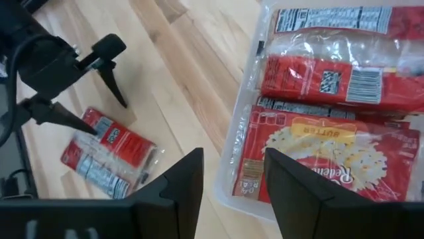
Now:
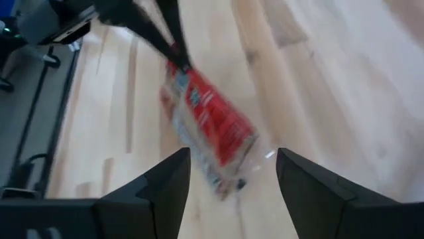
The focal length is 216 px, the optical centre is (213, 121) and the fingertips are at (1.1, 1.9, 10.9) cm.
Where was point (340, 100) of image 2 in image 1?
[215, 47]
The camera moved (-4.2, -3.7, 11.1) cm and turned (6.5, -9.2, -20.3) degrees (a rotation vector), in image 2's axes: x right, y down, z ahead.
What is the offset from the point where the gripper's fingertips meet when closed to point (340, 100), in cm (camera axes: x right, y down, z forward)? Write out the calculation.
Match in image 1: (215, 47)
Lens distortion: small
Without the rotation = (215, 47) rotated by (-6.5, 9.2, 20.3) degrees = (270, 83)
Disparity in x = 270 − 340 = -70 px
Pixels from centre = 270 − 213 = 57 px
Depth = (focal length × move right − pixels from centre × move ahead) / disparity = (216 × (-4.2) − 57 × 11.1) / (-70) = (-907.2 − 632.7) / (-70) = -1539.9 / (-70) = 22.0 cm
Right of the camera ≈ 13.1 cm
Down from the camera ≈ -2.1 cm
From the fingertips = (right, down, depth) − fingertips = (13.1, -2.1, 22.0) − (1.1, 1.9, 10.9) = (12.0, -4.0, 11.1) cm
Between the fingers? no
